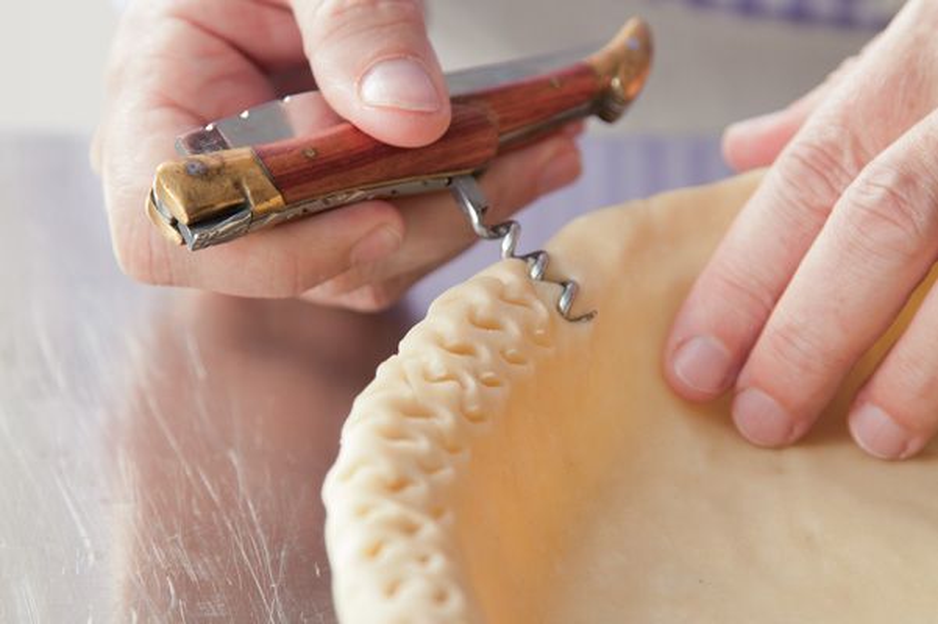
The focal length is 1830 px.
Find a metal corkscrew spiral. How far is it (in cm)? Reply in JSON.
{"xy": [511, 244], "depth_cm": 39.9}
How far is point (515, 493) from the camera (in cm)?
35.8
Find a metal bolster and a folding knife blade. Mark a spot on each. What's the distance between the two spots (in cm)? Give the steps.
Metal bolster: pixel (211, 197), depth ≈ 36.6 cm
Folding knife blade: pixel (311, 103), depth ≈ 41.4 cm
Difference in the image plane ≈ 2.9 cm
Depth difference = 41.4 − 36.6 = 4.8 cm
Distance = √(difference in the image plane² + depth difference²) = √(2.9² + 4.8²) = 5.6 cm
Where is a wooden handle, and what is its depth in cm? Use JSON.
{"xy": [376, 164], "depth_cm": 40.1}
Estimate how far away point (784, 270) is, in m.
0.412
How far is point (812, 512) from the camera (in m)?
0.384
